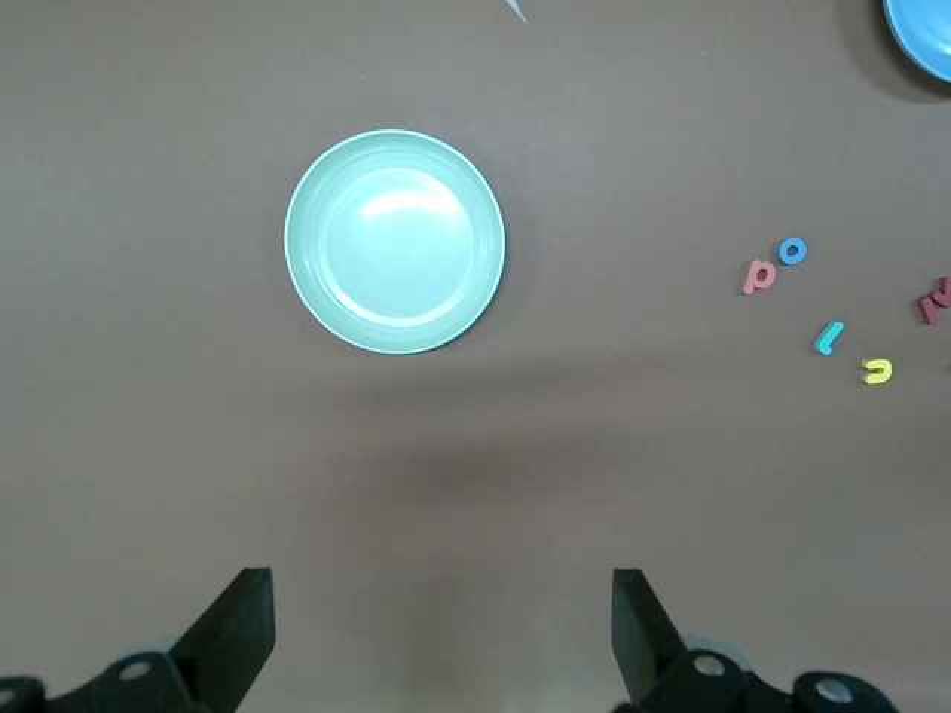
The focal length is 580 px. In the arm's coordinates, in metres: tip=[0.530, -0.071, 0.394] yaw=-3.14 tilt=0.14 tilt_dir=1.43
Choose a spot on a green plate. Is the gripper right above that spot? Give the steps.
Green plate: at (394, 230)
Spot straight below the gripper: (477, 333)
Offset right in the image ≈ -0.075 m
Offset up in the image ≈ 0.097 m
Image right, in the arm's axes = (cos(yaw), sin(yaw)) = (cos(-3.14), sin(-3.14)) = (-1.000, -0.002)
Image up, in the arm's axes = (-sin(yaw), cos(yaw)) = (0.002, -1.000)
Move = offset right * image right + offset up * image up = -0.075 * (-1.000, -0.002) + 0.097 * (0.002, -1.000) = (0.075, -0.097) m
Goal = tip + move = (0.530, -0.071) + (0.075, -0.097) = (0.605, -0.168) m
Distance to move = sqrt(0.075^2 + (-0.097)^2) = 0.123 m
Lined up (within 0.02 m)? 0.123 >= 0.02, so no
